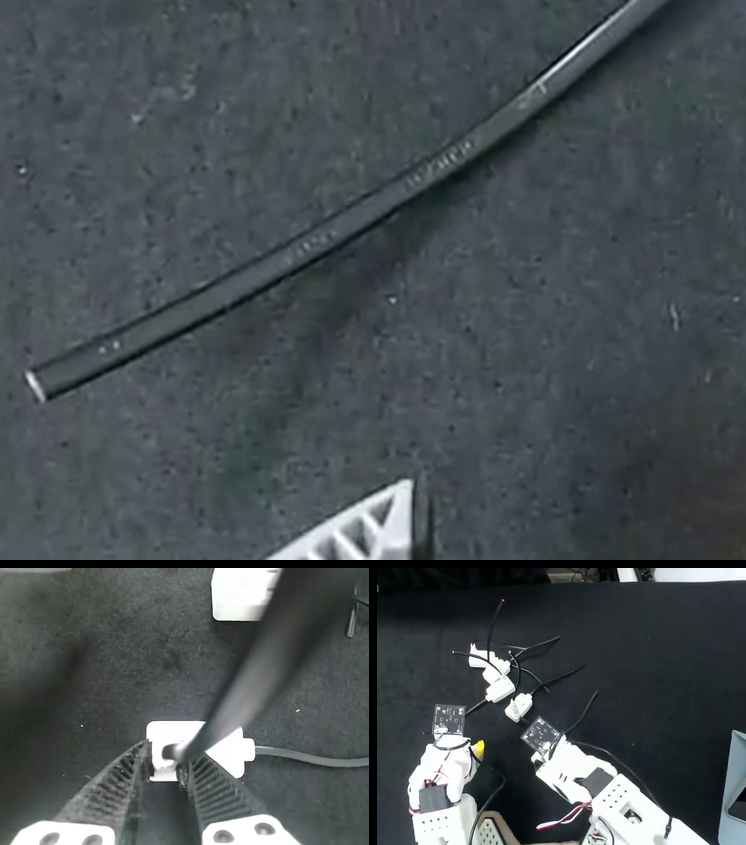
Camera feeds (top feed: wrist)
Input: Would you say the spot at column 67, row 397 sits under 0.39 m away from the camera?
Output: yep
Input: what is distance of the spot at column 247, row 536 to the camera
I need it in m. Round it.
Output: The depth is 0.17 m.
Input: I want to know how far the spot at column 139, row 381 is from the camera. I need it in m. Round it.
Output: It's about 0.18 m away.
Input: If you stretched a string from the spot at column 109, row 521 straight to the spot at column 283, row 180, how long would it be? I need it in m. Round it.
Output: ~0.06 m
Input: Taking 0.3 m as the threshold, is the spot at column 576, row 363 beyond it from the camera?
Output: nope
